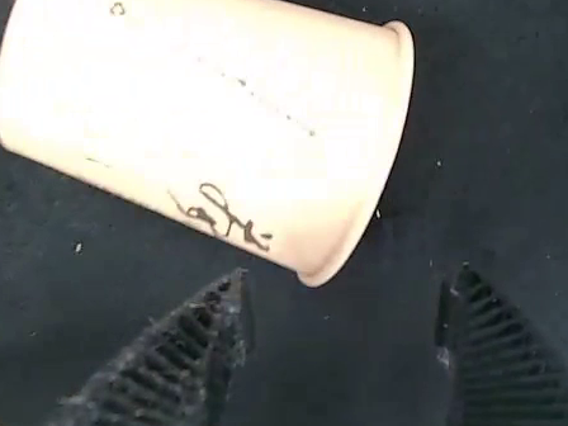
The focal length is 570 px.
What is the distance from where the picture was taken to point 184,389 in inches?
3.88

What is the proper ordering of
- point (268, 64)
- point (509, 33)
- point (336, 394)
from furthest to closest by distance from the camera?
1. point (336, 394)
2. point (509, 33)
3. point (268, 64)

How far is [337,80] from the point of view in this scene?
0.118 m

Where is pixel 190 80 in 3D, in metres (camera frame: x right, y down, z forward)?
(-0.019, -0.028, 0.121)

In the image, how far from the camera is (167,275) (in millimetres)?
198

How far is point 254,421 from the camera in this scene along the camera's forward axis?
0.727 feet

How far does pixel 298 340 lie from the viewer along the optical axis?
214 millimetres

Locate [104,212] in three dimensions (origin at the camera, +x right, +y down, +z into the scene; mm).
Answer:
(-58, 0, 189)

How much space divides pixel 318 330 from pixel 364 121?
4.54 inches

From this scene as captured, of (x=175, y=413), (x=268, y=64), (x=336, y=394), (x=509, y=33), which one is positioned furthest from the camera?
(x=336, y=394)

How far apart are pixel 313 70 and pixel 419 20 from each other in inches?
3.28

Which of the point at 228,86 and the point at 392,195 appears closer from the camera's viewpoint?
the point at 228,86

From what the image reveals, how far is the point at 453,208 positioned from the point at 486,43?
57mm

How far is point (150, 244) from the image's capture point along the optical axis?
194mm

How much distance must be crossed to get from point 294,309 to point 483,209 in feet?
0.256

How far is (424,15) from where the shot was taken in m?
0.186

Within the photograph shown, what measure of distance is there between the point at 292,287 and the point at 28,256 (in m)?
0.088

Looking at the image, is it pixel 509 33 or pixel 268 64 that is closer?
pixel 268 64

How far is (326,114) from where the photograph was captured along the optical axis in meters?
0.118

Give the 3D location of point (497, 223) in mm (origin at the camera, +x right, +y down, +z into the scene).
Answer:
(79, 4, 211)

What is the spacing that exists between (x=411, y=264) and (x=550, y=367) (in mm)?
113

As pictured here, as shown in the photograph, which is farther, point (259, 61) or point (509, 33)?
point (509, 33)

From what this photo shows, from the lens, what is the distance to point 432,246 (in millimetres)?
210
